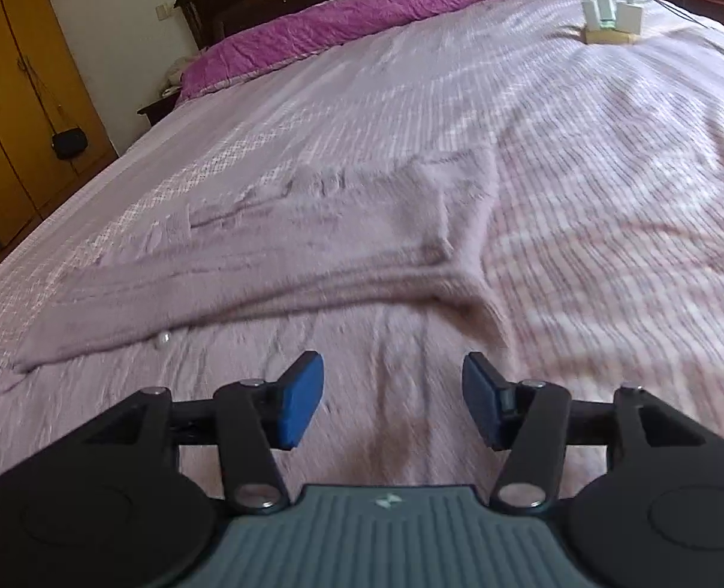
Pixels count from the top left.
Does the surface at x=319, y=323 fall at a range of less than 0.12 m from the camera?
nope
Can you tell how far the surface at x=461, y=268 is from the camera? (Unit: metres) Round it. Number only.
0.25
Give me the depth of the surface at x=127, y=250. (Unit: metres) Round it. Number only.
0.48
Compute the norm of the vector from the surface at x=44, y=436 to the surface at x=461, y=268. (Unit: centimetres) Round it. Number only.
33
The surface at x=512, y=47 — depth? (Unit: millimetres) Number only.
698
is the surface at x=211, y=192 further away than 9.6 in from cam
yep
